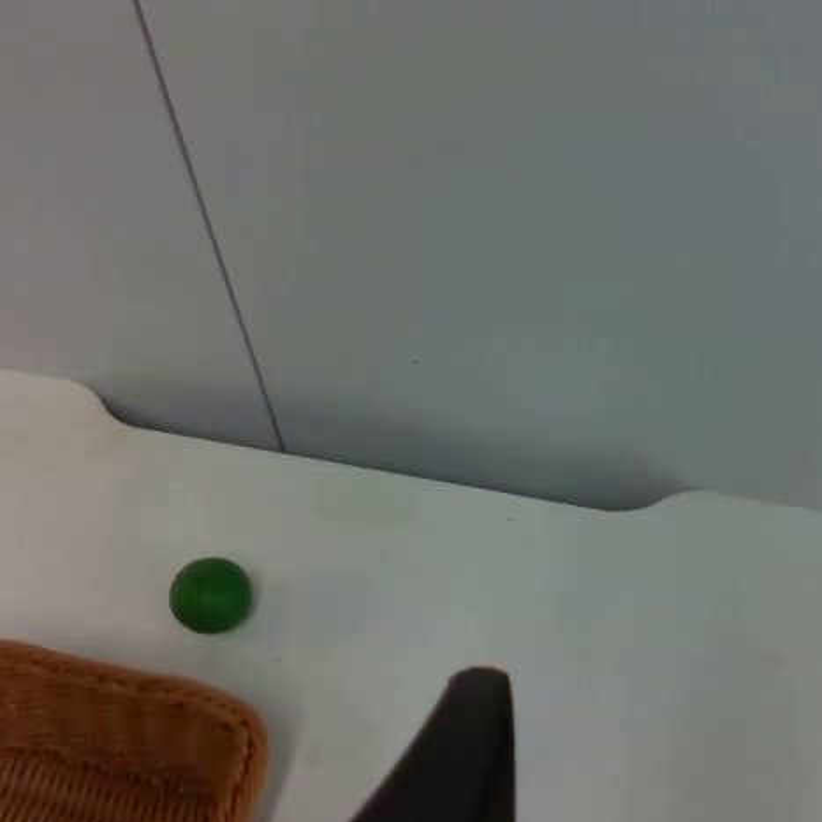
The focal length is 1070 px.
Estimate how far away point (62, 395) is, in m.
0.752
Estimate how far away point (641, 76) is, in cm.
47.1
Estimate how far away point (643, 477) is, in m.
0.705
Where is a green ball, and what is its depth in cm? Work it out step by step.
Position in the image: (212, 595)
Edge pixels: (212, 557), (212, 634)
Apparent size = 634 − 557 = 77 px
Physical size ≈ 4.4 cm
Distance from the camera = focal length × physical size / apparent size = 1070 × 4.4 / 77 = 61.1 cm
